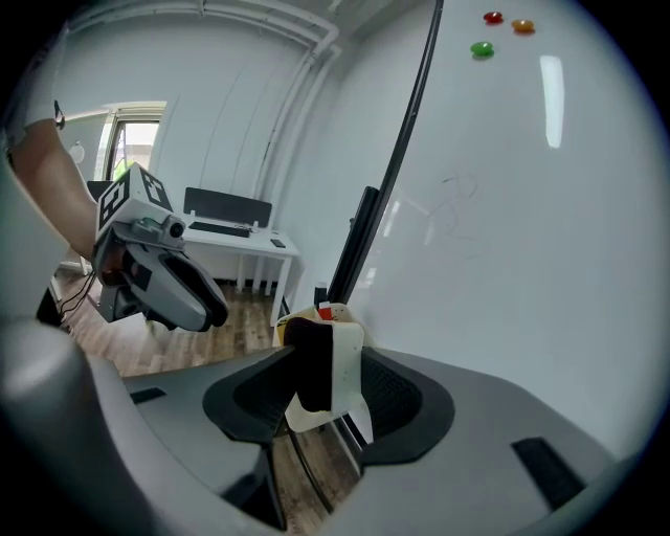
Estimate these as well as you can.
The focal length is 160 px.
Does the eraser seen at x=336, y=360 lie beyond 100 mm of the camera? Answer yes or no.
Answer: No
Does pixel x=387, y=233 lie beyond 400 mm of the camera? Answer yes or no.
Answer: No
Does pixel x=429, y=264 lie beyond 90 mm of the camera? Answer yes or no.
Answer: Yes
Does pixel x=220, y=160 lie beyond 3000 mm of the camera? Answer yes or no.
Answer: No
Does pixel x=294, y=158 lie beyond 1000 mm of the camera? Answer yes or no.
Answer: Yes
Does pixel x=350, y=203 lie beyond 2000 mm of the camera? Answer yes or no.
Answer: No
